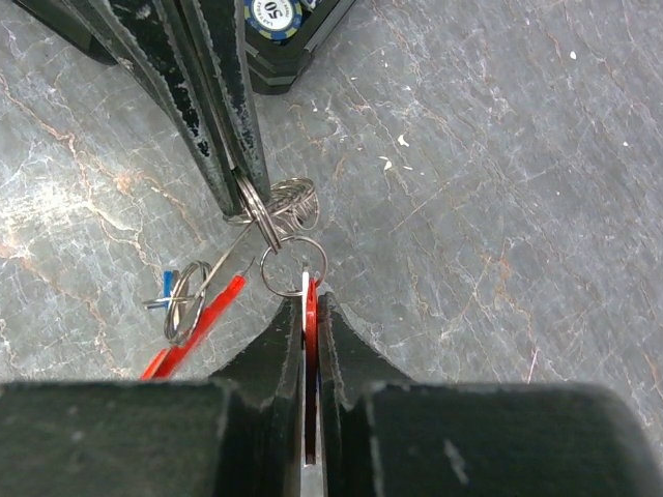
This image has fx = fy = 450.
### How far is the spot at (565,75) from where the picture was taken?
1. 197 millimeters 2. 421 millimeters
2.

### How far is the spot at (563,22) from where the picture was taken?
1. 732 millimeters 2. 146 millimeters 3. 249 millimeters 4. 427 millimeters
4.

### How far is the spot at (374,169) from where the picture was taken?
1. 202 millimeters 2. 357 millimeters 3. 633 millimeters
2.

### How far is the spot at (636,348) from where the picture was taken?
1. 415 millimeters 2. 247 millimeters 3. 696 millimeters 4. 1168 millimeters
1.

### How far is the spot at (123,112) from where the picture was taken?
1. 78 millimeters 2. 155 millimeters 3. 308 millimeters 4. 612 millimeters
3.

